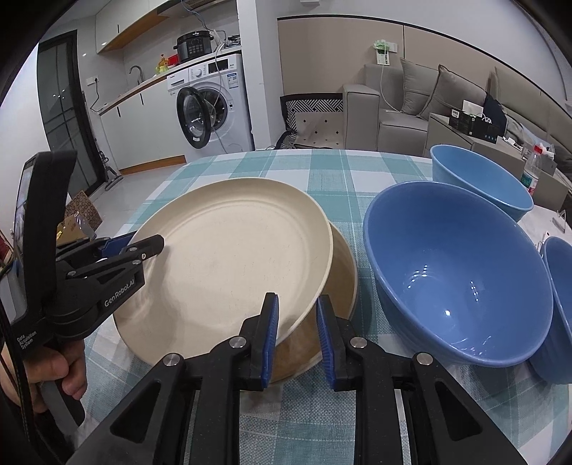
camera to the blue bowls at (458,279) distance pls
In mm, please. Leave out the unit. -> 167
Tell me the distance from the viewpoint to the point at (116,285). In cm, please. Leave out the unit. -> 10.4
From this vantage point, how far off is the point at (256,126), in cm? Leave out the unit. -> 138.0
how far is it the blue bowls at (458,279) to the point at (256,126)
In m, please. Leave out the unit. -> 1.569
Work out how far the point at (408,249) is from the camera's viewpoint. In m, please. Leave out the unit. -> 0.178
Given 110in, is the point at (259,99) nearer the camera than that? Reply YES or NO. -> YES
